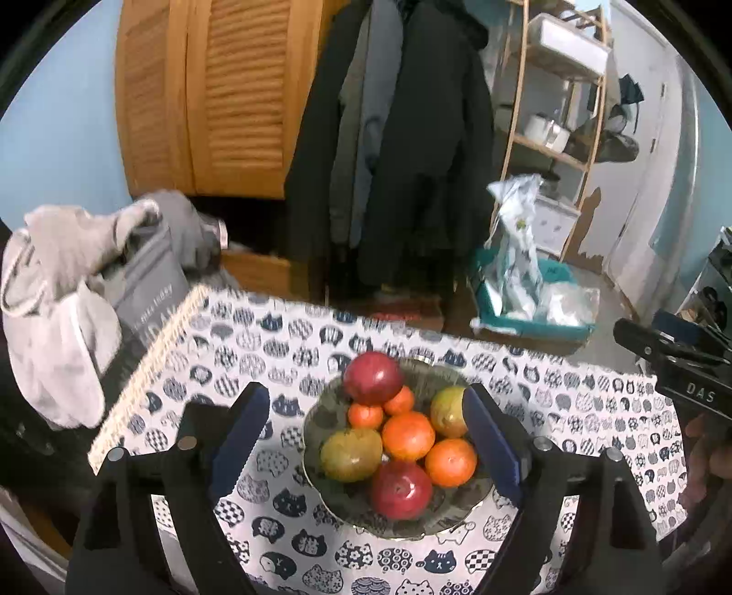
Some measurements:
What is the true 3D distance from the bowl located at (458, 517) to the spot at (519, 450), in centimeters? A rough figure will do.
It's about 26 cm.
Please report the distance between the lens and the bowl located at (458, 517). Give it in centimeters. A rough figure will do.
About 24 cm from the camera.
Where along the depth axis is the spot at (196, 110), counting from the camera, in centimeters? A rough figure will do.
The camera is 51 cm from the spot at (196, 110).
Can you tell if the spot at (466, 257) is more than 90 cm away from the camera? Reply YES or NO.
NO
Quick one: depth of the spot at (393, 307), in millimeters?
I'd say 868 mm.
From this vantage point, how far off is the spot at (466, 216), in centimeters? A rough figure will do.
Looks like 59 cm.
